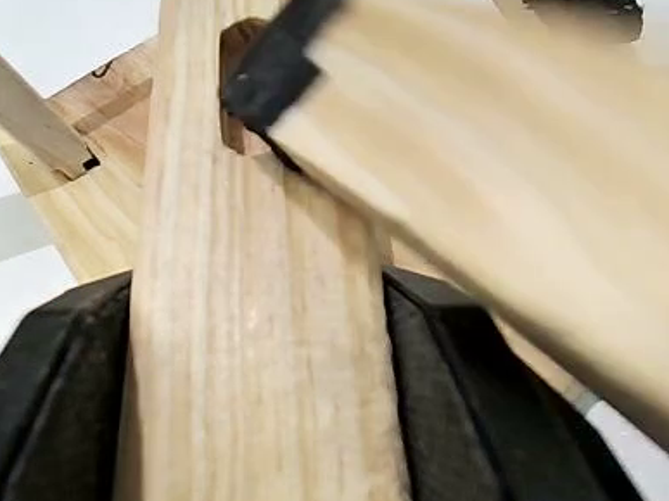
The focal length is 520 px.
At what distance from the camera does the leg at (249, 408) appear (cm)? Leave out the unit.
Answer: 7.3
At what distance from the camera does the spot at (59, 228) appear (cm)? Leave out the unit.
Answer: 19.9
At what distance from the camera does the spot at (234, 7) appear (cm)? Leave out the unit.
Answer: 11.0
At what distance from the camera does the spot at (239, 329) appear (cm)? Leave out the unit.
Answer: 7.8
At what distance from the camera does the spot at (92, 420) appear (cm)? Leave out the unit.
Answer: 6.5
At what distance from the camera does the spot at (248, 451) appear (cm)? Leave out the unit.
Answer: 7.0
